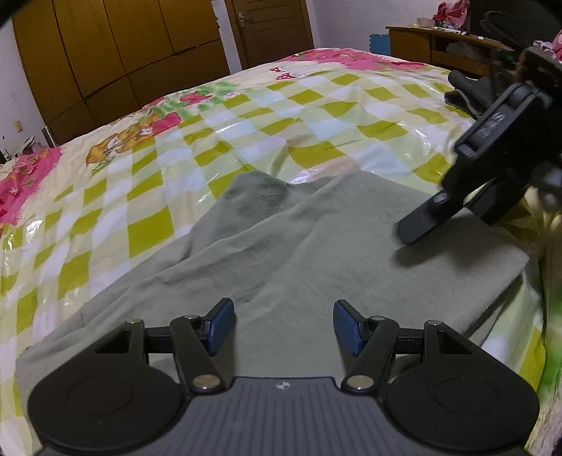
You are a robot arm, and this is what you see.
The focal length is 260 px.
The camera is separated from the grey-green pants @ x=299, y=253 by 186 millimeters.
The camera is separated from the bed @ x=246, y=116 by 441 millimeters.
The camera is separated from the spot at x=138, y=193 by 313 millimeters.
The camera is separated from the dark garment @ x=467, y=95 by 354 millimeters.
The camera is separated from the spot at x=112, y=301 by 173 millimeters.
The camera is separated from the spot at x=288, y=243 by 192 millimeters.
